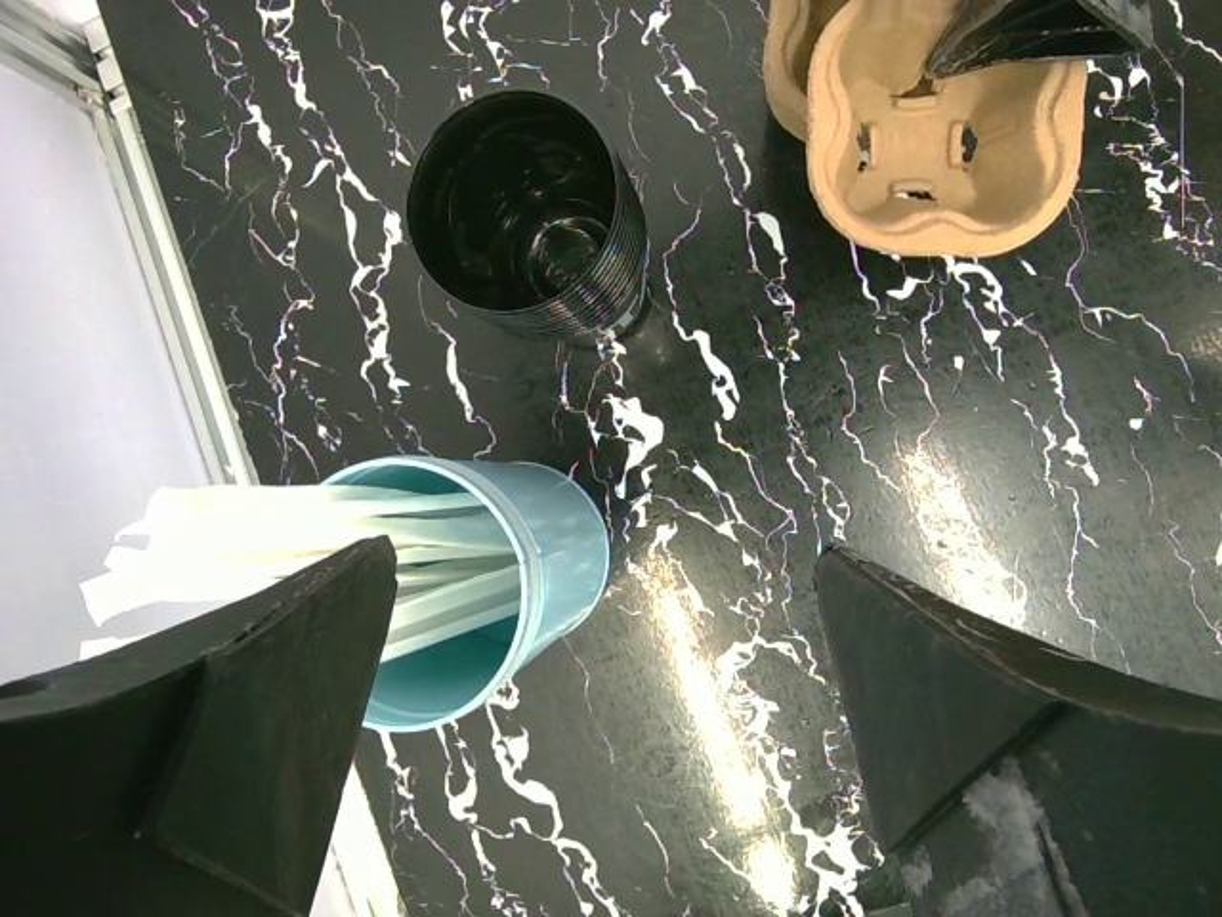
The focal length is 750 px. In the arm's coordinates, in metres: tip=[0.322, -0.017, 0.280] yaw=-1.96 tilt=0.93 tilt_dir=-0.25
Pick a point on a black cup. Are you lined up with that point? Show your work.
Black cup: pixel (526, 218)
Going straight down, the gripper lands at: (700, 523)
Gap right in the picture ~ -0.082 m
Gap up in the picture ~ 0.151 m
Picture right, in the arm's axes = (cos(yaw), sin(yaw)) = (cos(-1.96), sin(-1.96)) = (-0.379, -0.925)
Picture up, in the arm's axes = (-sin(yaw), cos(yaw)) = (0.925, -0.379)
Move = gap right * picture right + gap up * picture up = -0.082 * (-0.379, -0.925) + 0.151 * (0.925, -0.379) = (0.171, 0.019) m
Target = tip + move = (0.322, -0.017) + (0.171, 0.019) = (0.493, 0.002) m
Distance to move = sqrt(0.171**2 + 0.019**2) = 0.172 m
Lined up (within 0.02 m)? 0.172 >= 0.02, so no
